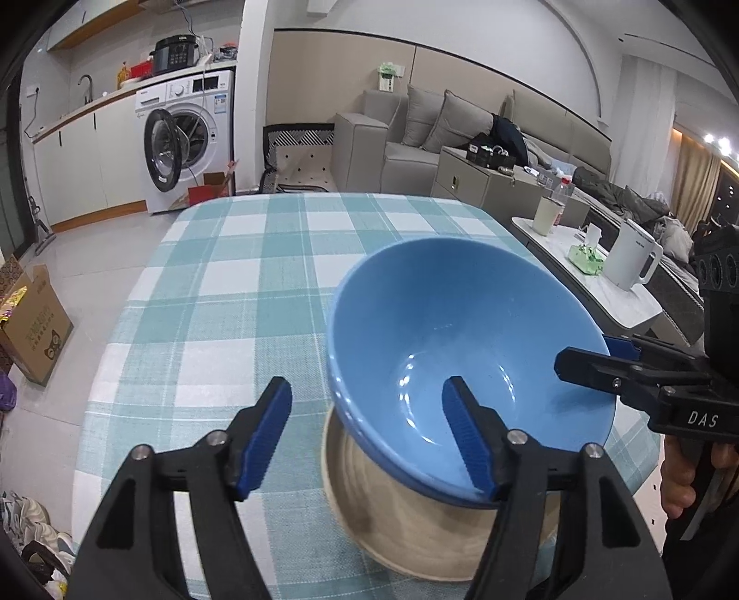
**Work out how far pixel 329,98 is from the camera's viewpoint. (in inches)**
Looks like 64.6 inches.

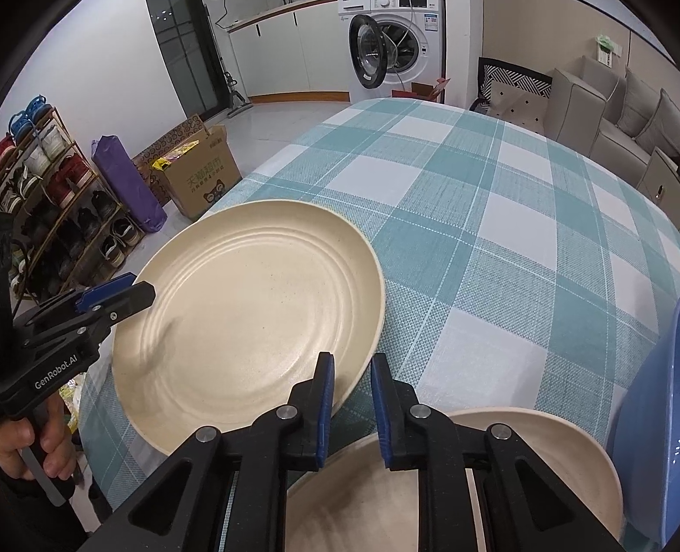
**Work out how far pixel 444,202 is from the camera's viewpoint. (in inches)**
Looks like 8.7 inches.

